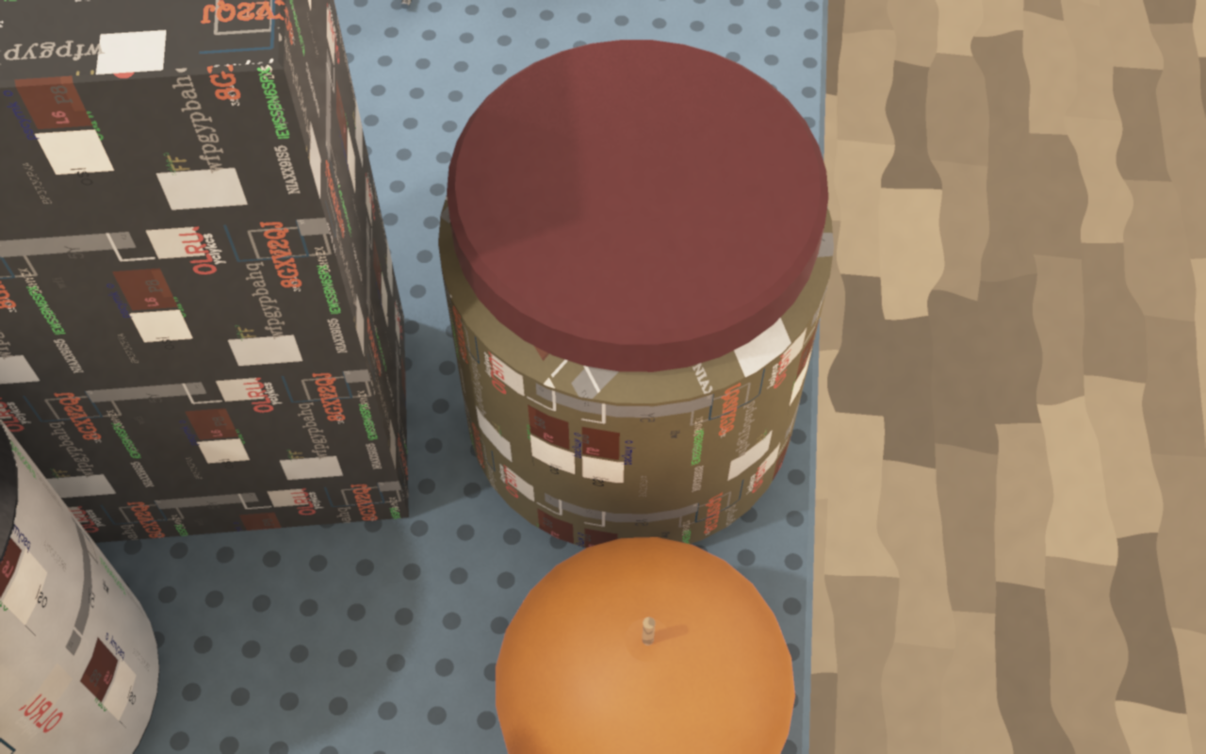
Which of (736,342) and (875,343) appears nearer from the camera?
(736,342)

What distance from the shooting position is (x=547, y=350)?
303 mm

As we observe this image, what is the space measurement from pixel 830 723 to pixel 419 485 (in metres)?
0.85

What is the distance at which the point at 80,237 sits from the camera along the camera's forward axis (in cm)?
26.9

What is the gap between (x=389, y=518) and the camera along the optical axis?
1.266 feet

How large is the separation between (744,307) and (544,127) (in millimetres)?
63

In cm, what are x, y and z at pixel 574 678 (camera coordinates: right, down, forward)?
(-0.6, 6.3, 30.4)

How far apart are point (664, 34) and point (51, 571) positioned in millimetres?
272

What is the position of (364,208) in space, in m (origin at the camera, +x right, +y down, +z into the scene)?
(-0.056, -0.039, 0.336)

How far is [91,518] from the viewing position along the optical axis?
37.0 cm

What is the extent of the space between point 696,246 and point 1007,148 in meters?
1.24

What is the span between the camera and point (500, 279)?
0.30m

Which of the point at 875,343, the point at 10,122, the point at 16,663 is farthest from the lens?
the point at 875,343

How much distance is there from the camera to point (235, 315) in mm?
295

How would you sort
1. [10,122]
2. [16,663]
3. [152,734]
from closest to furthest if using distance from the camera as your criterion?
[10,122] → [16,663] → [152,734]

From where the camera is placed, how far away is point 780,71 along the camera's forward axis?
0.47 meters

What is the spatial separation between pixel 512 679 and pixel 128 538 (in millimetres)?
127

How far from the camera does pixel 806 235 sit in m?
0.30

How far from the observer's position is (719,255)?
301mm

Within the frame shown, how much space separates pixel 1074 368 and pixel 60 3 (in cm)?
121.4

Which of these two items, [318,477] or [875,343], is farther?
[875,343]

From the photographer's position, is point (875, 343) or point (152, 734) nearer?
point (152, 734)

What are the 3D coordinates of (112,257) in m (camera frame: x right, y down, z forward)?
(-0.093, -0.023, 0.275)
